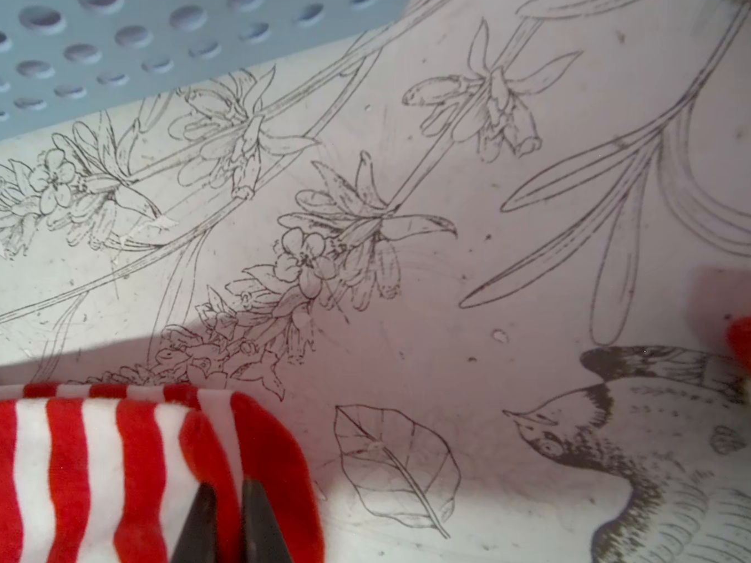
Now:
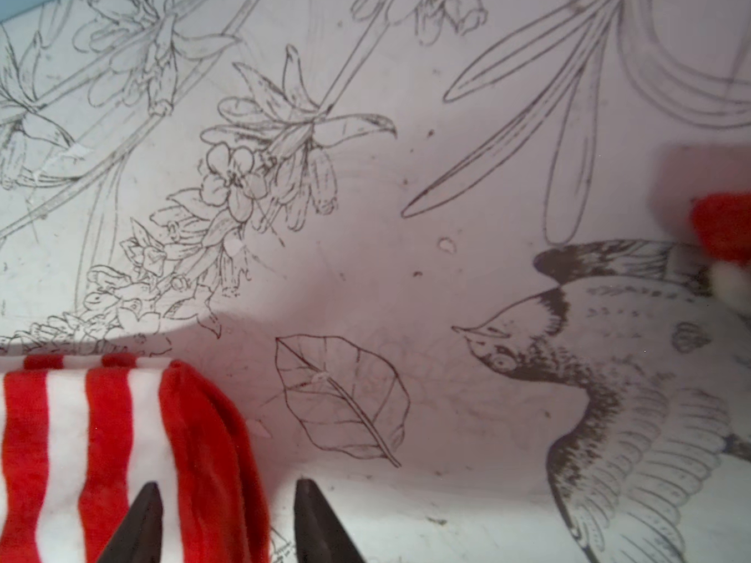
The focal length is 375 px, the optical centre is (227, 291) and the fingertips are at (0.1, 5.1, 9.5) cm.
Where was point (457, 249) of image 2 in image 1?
[510, 341]
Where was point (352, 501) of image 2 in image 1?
out of view
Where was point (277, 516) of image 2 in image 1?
out of view
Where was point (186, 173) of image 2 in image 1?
[262, 251]
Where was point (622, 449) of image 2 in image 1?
[664, 540]
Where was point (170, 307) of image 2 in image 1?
[237, 368]
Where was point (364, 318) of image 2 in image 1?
[420, 395]
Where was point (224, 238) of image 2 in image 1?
[293, 311]
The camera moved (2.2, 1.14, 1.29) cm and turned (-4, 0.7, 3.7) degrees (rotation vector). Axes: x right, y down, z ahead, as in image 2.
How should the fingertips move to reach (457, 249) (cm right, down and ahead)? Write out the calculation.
Same point in image 1: (510, 341)
Lens distortion: small, but non-square pixels can throw off triangulation
Depth ≈ 10.3 cm
Right of the camera = (x - centre x) * depth / focal length = (457 - 227) * 10.3 / 375 = 6.3 cm
Down from the camera = (y - centre y) * depth / focal length = (249 - 291) * 10.3 / 375 = -1.2 cm
From the fingertips = (right, down, depth) - fingertips = (6.3, -1.2, 10.3) - (0.1, 5.1, 9.5) = (6.2, -6.3, 0.8) cm
Between the fingers? no
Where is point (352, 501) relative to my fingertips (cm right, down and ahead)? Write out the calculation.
Same point in image 1: out of view, so can't triangulate
Depth ≈ 11.8 cm
Right of the camera ≈ 3.9 cm
Down from the camera ≈ 6.2 cm
From the fingertips = (right, down, depth) - fingertips = (3.9, 6.2, 11.8) - (0.1, 5.1, 9.5) = (3.8, 1.1, 2.3) cm
Between the fingers? no
